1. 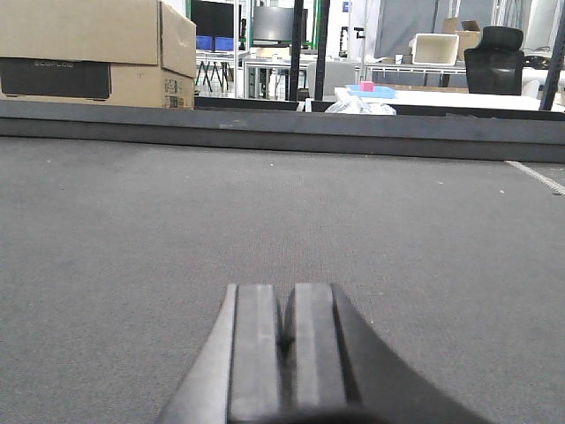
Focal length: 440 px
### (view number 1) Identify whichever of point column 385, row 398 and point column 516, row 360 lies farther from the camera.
I think point column 516, row 360.

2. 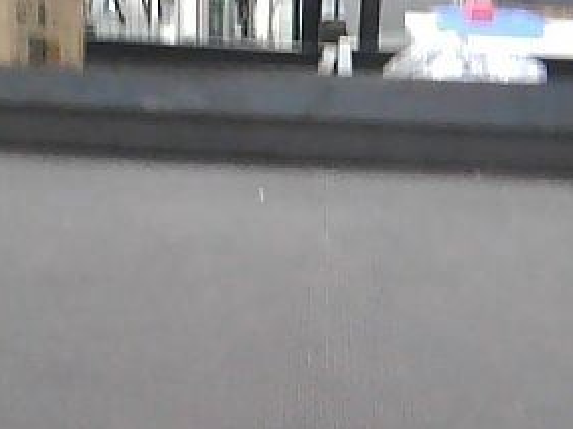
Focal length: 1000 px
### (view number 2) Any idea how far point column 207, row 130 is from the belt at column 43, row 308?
Looks like 0.379 metres.

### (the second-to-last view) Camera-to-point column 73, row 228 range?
It's about 0.530 metres away.

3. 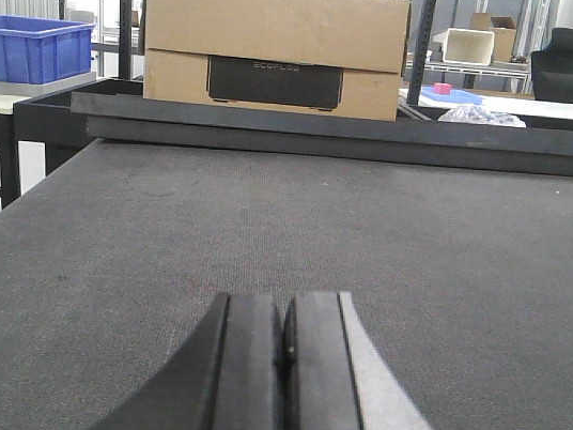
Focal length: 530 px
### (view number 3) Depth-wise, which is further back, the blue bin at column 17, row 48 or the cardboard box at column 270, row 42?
I think the blue bin.

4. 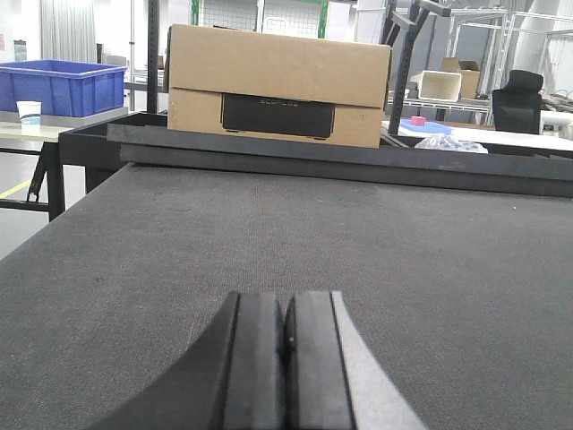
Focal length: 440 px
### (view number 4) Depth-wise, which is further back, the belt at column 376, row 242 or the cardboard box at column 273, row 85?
The cardboard box sits farther back.

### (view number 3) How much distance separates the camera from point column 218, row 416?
Its depth is about 0.078 metres.

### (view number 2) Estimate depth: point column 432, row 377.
Roughly 0.508 metres from the viewpoint.

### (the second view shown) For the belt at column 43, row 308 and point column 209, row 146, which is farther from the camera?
point column 209, row 146

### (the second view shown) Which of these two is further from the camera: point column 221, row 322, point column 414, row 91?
Point column 414, row 91, by depth.

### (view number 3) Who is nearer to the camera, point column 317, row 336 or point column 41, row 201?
Point column 317, row 336 is the nearer one.

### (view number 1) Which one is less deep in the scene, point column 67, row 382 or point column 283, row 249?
Point column 67, row 382 is closest.

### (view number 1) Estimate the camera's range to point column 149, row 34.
0.890 metres, roughly.

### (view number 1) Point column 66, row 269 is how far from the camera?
Point column 66, row 269 sits about 0.436 metres away.

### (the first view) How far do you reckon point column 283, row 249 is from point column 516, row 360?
The distance is about 0.242 metres.

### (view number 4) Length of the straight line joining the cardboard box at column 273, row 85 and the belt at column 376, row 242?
Just about 0.438 metres.

